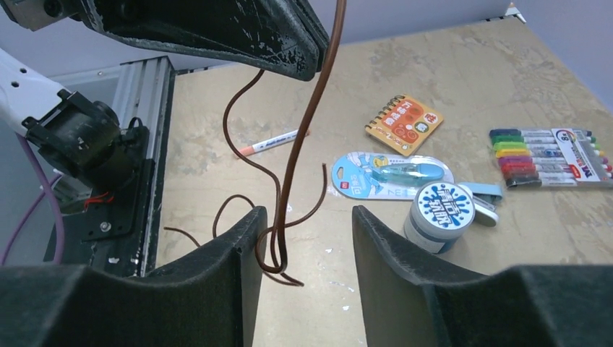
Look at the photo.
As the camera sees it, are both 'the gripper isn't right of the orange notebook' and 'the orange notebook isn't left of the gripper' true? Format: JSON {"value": "yes"}
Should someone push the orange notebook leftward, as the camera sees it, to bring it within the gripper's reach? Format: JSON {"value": "yes"}
